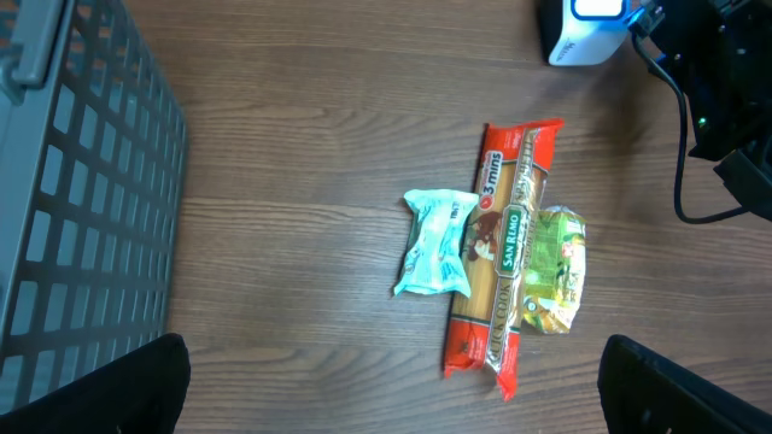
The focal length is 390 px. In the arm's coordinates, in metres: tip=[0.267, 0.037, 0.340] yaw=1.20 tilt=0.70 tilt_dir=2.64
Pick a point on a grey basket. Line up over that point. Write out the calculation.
Grey basket: at (94, 139)
Where the gripper would land: (352, 322)
Offset right in the image ≈ -0.177 m
Offset up in the image ≈ 0.120 m
Image right, in the arm's axes = (cos(yaw), sin(yaw)) = (cos(1.20), sin(1.20)) = (0.362, 0.932)
Image up, in the arm's axes = (-sin(yaw), cos(yaw)) = (-0.932, 0.362)
Move = offset right · image right + offset up · image up = -0.177 · (0.362, 0.932) + 0.120 · (-0.932, 0.362) = (-0.176, -0.122) m
New position = tip + move = (0.267, 0.037) + (-0.176, -0.122) = (0.091, -0.085) m
Distance to move = √((-0.176)² + (-0.122)²) = 0.214 m
Lined up already (within 0.02 m)? 0.214 ≥ 0.02, so no
